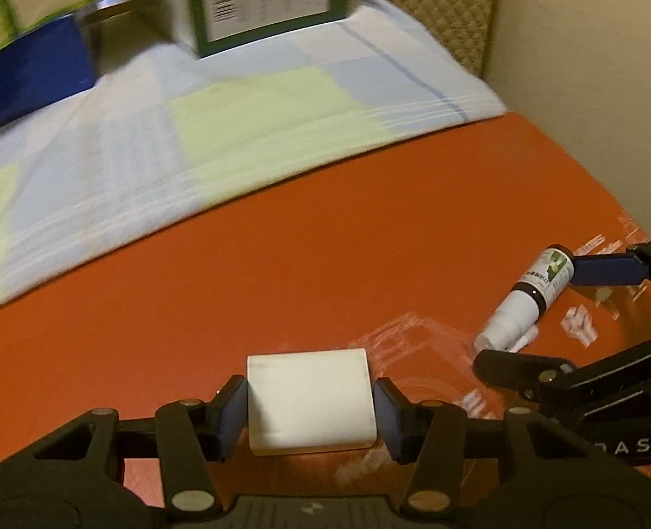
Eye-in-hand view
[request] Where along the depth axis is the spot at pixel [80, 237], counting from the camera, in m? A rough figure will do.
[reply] approx. 0.24 meters
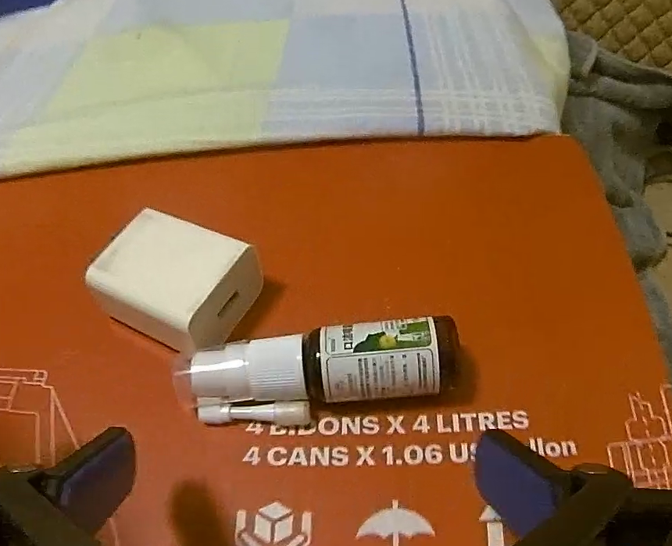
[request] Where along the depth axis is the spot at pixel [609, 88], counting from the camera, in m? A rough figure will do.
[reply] approx. 0.64 meters
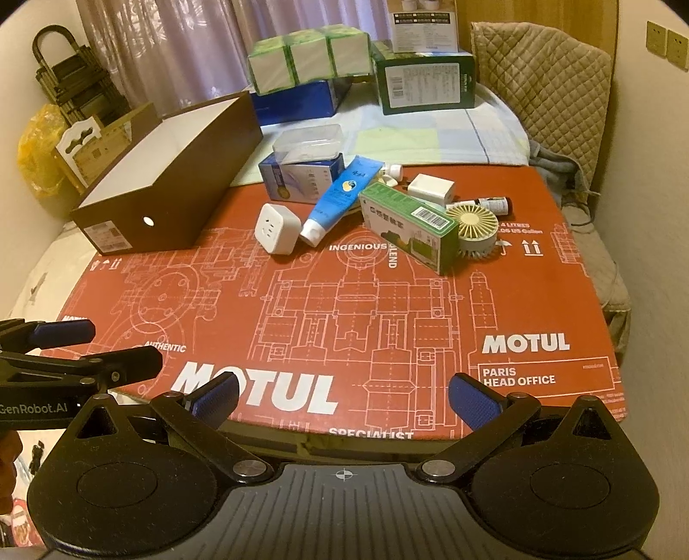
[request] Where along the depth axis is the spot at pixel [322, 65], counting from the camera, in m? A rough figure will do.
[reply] approx. 0.55 meters
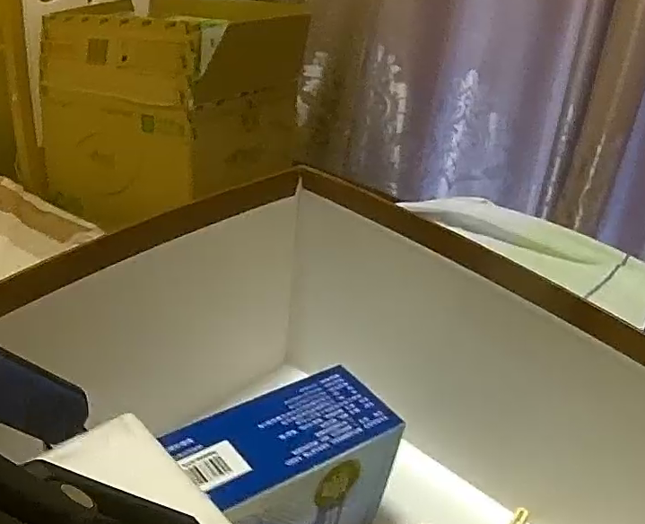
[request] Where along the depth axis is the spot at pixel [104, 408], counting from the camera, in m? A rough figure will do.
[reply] approx. 0.25 meters
